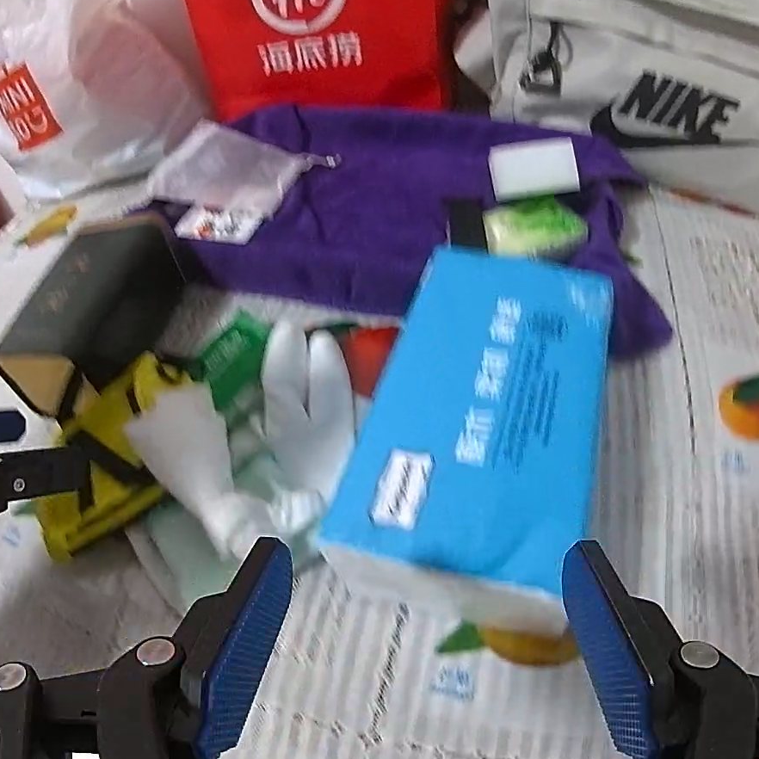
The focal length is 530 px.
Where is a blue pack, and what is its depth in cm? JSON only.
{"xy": [466, 489], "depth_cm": 16.9}
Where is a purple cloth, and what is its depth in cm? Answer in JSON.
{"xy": [423, 163], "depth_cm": 39.5}
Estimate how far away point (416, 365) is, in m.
0.204
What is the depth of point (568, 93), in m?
0.342
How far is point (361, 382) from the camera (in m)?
0.274
